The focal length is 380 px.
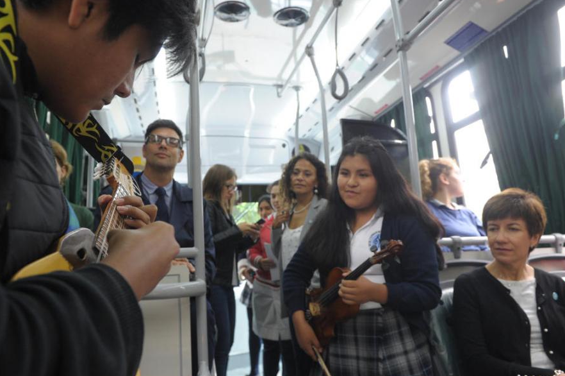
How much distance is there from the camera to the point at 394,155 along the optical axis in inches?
110

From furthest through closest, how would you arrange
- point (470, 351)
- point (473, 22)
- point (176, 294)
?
point (473, 22) → point (470, 351) → point (176, 294)

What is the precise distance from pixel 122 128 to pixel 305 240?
4.26 metres

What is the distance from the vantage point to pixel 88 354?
336mm

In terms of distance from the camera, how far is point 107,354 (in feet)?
1.15

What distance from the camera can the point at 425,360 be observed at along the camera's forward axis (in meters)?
1.49

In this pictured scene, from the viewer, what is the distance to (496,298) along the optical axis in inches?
65.8

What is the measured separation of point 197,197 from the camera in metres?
1.40

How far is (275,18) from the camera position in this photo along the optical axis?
3346 millimetres

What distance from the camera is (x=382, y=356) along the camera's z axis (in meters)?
1.45

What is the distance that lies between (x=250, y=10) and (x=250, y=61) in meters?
0.90

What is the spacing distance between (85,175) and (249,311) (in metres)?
2.99

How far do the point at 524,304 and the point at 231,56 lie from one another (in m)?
3.40

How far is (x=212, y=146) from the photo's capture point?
5785mm

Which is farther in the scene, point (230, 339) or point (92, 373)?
point (230, 339)

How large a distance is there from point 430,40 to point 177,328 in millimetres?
3919

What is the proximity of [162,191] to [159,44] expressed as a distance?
59.5 inches

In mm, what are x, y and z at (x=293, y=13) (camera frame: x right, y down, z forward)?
(90, -1501, 3295)

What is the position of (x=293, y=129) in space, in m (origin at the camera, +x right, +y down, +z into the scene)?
(0.17, -0.93, 6.08)

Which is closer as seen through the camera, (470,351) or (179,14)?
(179,14)

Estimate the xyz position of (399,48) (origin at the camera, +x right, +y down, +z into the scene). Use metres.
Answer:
(0.63, -0.75, 2.07)

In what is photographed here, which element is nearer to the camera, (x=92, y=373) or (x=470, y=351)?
(x=92, y=373)

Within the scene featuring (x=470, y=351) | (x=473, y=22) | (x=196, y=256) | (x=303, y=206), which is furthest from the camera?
(x=473, y=22)
